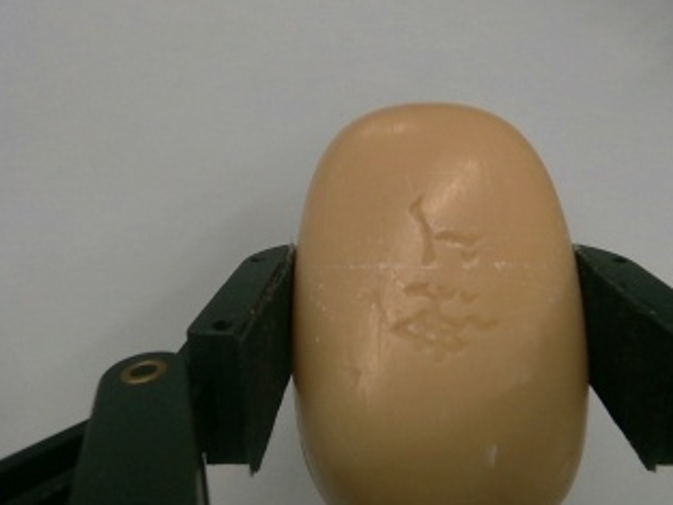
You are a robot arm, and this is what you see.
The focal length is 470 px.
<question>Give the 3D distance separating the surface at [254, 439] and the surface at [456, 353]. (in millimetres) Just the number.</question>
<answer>34</answer>
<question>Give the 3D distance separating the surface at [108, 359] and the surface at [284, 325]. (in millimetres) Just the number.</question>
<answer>105</answer>
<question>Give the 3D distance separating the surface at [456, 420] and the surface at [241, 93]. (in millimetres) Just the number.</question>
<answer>190</answer>
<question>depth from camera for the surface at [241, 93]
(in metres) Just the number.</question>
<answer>0.220</answer>
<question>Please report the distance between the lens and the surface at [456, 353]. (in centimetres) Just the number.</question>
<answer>7.4</answer>
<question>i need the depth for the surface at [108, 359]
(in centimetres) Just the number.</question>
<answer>16.5</answer>
